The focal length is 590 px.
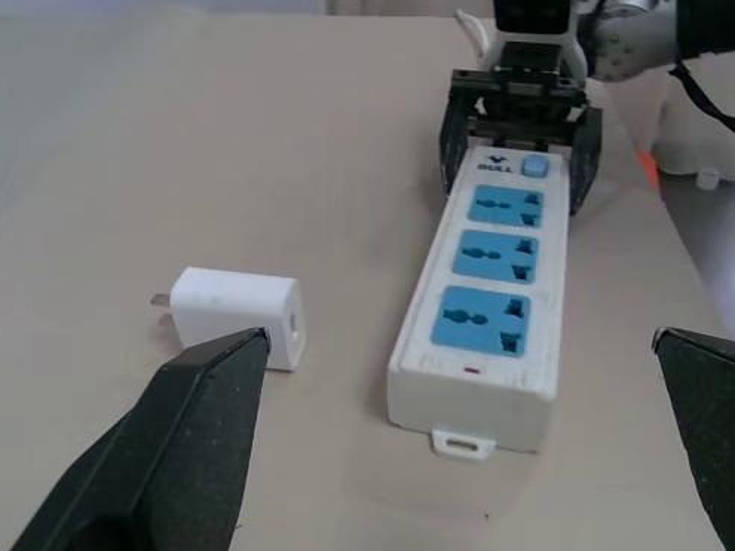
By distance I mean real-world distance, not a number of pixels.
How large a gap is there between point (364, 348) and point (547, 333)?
0.083 meters

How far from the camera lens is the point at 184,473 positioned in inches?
2.71

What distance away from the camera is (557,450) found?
8.30 inches

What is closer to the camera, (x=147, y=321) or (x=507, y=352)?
(x=507, y=352)

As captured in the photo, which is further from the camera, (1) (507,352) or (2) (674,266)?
(2) (674,266)

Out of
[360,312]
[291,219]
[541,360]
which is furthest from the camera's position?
[291,219]

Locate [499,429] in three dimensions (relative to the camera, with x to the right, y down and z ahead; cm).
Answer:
(4.8, 5.6, 20.8)

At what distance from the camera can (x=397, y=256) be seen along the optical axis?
1.038 feet

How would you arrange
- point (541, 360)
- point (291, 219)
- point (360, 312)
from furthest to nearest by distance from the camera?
point (291, 219) → point (360, 312) → point (541, 360)

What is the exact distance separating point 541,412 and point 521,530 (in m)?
0.040

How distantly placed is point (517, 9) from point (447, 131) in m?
0.071

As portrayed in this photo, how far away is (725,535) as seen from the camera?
7.6 centimetres

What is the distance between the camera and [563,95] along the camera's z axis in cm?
31.6

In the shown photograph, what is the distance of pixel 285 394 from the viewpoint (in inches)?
9.51

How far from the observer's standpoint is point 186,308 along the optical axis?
238 mm

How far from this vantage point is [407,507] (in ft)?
0.647

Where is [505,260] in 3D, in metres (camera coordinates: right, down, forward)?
(0.059, -0.006, 0.247)

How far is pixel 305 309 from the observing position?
11.11 inches

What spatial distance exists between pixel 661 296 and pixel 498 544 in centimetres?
16.1

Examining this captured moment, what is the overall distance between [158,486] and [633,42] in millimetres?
368

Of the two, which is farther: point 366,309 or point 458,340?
point 366,309

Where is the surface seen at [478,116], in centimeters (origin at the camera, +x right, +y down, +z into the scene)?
(6.4, -9.1, 33.7)

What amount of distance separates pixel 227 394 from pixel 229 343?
0.011 meters
